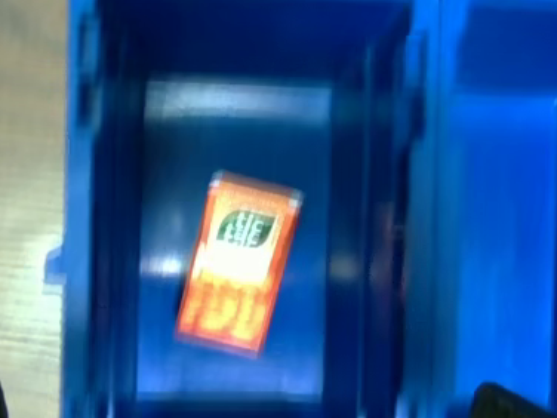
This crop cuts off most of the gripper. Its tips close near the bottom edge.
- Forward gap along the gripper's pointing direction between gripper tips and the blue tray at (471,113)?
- About 5.9 inches.
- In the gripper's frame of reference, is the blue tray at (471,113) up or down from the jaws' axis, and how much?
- It's 1.1 inches up in the gripper's frame.
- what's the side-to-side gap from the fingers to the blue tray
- From here, 3.9 inches right.
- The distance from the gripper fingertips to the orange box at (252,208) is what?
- Something like 3.9 inches.
